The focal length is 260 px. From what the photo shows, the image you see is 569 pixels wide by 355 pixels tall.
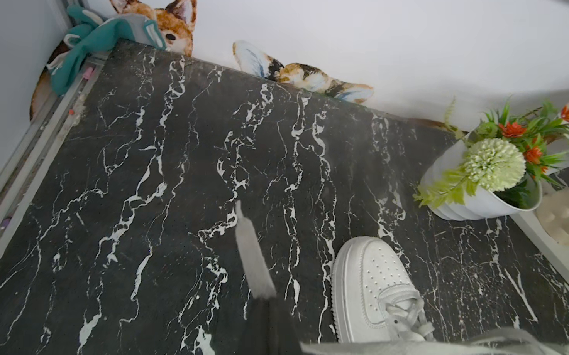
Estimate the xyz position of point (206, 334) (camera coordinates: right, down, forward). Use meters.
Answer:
(-0.093, 0.171, 0.305)

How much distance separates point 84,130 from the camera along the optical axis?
1.149 ft

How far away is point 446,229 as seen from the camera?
1.561ft

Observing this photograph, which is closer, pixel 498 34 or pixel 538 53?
pixel 498 34

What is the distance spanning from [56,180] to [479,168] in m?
0.550

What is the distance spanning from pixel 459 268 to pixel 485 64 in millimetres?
338

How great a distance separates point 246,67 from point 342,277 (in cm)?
38.0

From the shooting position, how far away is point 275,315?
8.3 centimetres

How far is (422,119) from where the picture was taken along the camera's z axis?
58.8 centimetres

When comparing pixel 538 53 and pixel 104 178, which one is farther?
pixel 538 53

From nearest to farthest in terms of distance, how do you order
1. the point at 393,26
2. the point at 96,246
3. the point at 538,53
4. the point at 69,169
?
the point at 96,246 → the point at 69,169 → the point at 393,26 → the point at 538,53

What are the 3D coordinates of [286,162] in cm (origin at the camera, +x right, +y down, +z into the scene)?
(0.1, -2.4, 43.0)

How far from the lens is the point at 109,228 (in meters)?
0.314

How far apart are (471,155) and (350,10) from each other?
26.2 cm

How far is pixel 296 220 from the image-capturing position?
1.295 ft

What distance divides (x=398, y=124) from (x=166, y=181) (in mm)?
460

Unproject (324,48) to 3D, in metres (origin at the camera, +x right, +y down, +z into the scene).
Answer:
(0.069, -0.213, 0.451)

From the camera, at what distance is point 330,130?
1.588ft

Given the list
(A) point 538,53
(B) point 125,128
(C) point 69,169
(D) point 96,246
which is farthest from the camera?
(A) point 538,53

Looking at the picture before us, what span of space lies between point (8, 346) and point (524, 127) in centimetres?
65.7

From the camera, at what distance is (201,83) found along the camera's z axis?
0.440 m

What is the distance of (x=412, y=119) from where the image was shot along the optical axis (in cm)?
59.4

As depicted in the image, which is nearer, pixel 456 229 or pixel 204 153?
pixel 204 153
